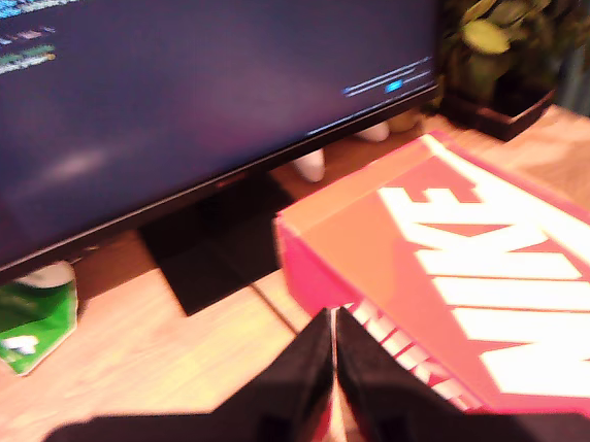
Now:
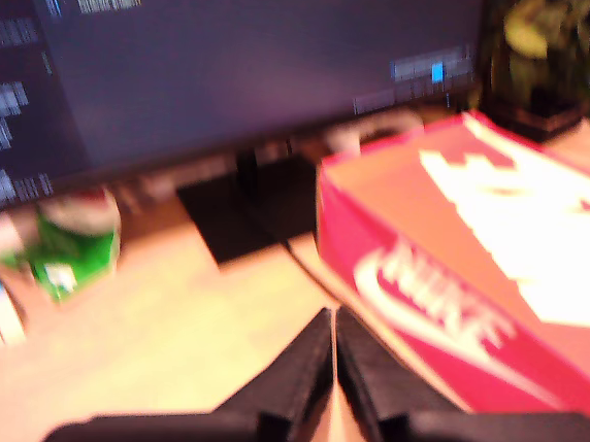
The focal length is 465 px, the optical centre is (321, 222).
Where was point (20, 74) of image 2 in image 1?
out of view
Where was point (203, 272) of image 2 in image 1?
[169, 321]
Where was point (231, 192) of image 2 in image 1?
[193, 225]
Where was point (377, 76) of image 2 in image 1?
[331, 99]
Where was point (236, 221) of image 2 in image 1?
[200, 259]
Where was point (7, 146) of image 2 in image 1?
out of view
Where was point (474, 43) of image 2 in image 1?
[432, 51]
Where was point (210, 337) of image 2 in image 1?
[180, 397]
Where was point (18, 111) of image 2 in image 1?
out of view
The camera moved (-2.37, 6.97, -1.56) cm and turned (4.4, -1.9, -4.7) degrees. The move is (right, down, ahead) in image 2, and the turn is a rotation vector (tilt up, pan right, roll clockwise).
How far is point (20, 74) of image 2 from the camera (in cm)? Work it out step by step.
In image 1: out of view, so can't triangulate
Depth ≈ 34.6 cm
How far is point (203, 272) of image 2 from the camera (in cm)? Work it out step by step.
In image 1: (169, 321)
Lens distortion: small
Without the rotation = (169, 321) rotated by (-4.4, 1.9, 4.7) degrees = (174, 345)
Shift in y = 345 - 272 = 73 px
Pixels from centre = 345 - 222 = 123 px
Depth = (focal length · move down - pixels from centre · move ahead) / shift = (465 · 6.97 - 123 · (-1.56)) / 73 = (3241.05 - (-191.88)) / 73 = 3432.93 / 73 = 47.0 cm
